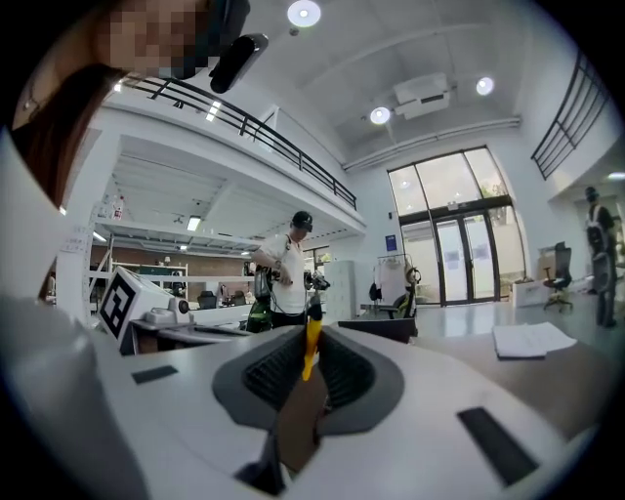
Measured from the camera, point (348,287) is 386 centimeters away.
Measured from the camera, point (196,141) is 107 centimeters away.
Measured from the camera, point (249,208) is 268 centimeters away.
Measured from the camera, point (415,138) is 296 centimeters away.
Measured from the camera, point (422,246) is 340 centimeters away.
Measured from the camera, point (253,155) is 158 centimeters away.
